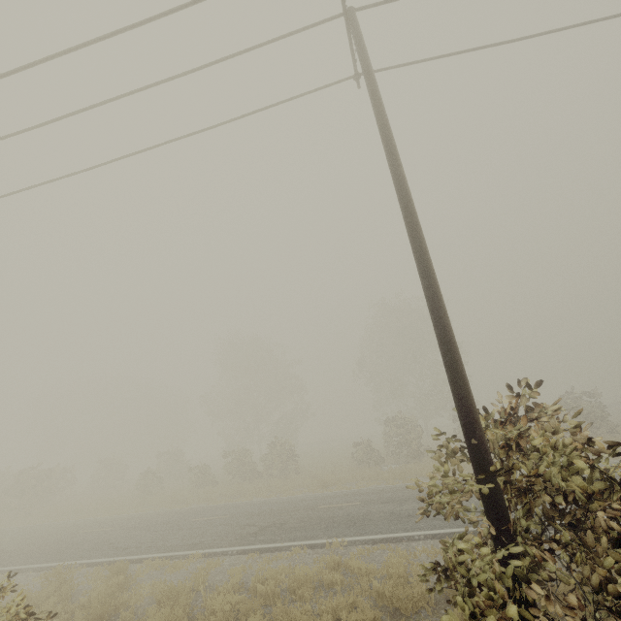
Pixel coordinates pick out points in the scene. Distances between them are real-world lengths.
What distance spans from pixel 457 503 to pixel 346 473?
1925 centimetres

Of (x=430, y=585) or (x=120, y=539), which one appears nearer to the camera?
(x=430, y=585)

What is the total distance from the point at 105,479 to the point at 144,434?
25.6 m

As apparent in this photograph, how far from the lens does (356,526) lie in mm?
10297

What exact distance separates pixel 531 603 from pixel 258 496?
1811cm

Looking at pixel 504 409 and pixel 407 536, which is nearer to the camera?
pixel 504 409

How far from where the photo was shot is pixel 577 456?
3.46 metres

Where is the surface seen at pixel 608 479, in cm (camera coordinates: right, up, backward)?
(349, -198, -363)

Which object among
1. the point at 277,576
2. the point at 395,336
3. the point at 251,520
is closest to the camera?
the point at 277,576

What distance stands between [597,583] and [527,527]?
2.08 ft

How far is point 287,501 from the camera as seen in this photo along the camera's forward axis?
15.3 meters

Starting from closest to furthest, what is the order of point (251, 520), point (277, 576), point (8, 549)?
point (277, 576)
point (251, 520)
point (8, 549)

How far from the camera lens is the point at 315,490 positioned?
59.1ft

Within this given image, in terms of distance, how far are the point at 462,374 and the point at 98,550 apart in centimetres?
1493

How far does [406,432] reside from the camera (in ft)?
75.9

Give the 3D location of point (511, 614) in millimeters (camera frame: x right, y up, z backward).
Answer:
(2080, -3142, -3207)

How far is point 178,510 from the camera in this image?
55.2 ft

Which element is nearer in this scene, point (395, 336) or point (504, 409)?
point (504, 409)

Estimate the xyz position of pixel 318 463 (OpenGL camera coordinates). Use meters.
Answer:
(0.76, -14.05, -28.55)

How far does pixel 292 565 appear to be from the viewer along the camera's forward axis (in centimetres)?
858

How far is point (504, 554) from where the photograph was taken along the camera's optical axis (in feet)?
11.1

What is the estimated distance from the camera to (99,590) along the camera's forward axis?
769 cm
